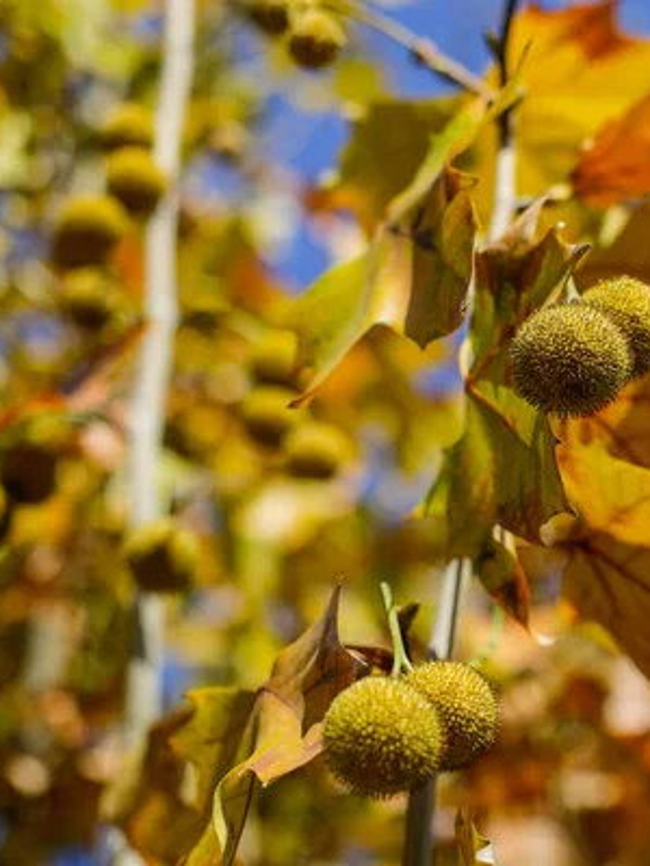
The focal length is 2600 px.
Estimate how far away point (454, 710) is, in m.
0.631
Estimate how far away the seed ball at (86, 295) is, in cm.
106.2
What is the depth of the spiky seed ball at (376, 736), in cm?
61.8
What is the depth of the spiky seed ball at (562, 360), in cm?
63.8
